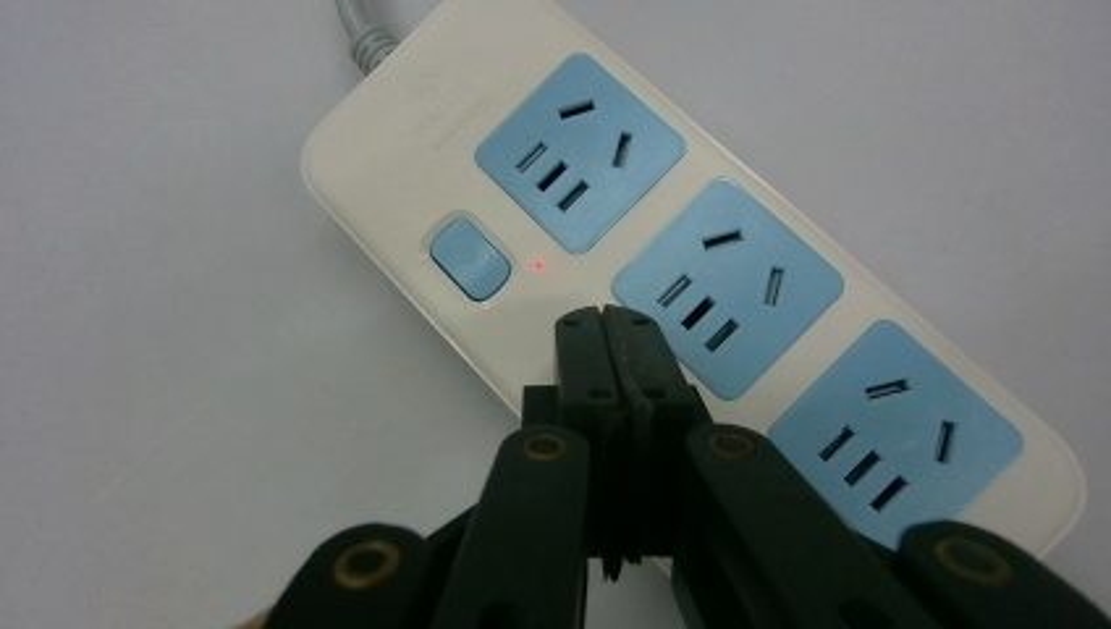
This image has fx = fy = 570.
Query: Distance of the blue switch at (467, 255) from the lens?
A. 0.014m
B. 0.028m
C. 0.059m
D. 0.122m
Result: D. 0.122m
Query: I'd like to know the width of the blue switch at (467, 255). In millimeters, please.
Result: 11mm
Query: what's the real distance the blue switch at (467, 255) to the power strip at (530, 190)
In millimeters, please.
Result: 19mm
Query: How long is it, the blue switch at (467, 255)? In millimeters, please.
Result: 18mm
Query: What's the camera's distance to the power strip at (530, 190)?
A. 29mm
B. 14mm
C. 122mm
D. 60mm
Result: C. 122mm
